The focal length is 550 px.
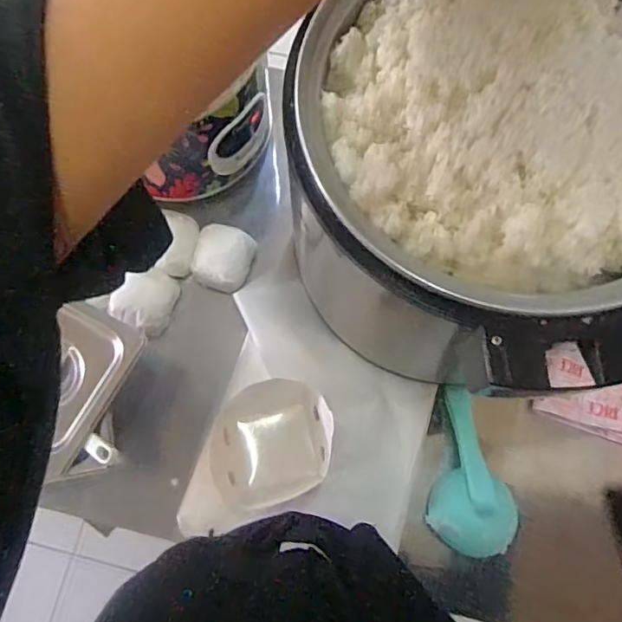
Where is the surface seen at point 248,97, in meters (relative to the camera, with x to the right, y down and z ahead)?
(-0.070, -0.236, 0.610)

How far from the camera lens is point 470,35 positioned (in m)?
0.442

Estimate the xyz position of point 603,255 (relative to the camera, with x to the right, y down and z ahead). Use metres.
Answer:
(0.217, -0.041, 0.412)

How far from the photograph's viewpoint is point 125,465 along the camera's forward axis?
28.82 inches

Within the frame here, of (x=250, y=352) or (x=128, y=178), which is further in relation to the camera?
(x=250, y=352)

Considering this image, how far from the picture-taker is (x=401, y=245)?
1.358 feet

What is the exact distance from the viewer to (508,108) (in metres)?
0.422

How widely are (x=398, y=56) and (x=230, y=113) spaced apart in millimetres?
227

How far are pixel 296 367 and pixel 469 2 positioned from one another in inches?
16.90

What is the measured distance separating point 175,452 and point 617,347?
57.0 centimetres

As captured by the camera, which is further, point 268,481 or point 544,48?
point 268,481

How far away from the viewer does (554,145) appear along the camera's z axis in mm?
410

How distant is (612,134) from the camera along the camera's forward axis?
41.2 centimetres

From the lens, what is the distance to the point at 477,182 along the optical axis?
412 mm

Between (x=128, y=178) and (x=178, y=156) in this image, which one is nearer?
(x=128, y=178)

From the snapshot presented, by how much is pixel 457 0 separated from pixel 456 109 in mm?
101

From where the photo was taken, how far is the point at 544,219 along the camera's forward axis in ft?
1.339

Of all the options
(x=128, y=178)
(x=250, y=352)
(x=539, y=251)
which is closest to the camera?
(x=128, y=178)

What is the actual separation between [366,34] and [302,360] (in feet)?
1.239

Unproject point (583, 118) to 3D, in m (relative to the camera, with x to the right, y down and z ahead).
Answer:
(0.204, -0.144, 0.417)

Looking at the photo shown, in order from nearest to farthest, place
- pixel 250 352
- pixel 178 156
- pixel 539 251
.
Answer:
pixel 539 251
pixel 178 156
pixel 250 352

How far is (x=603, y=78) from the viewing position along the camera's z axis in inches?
16.91

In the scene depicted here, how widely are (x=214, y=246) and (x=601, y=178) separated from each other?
1.463 feet
